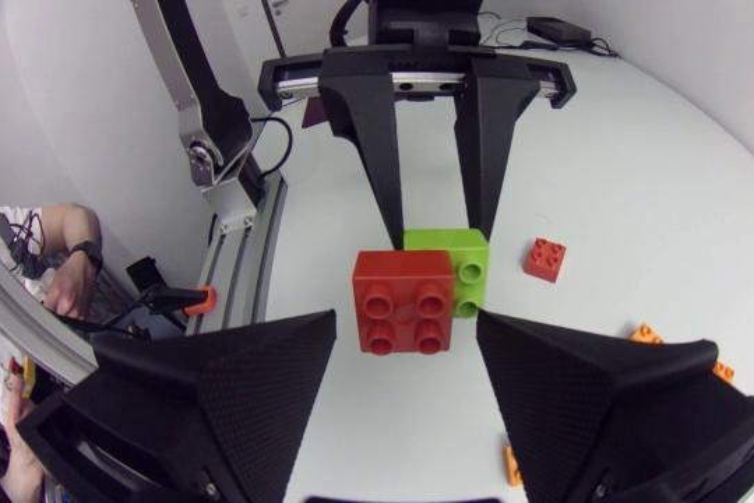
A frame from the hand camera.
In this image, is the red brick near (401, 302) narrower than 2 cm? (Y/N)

N

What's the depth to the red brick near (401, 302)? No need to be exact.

Approximately 10 cm.

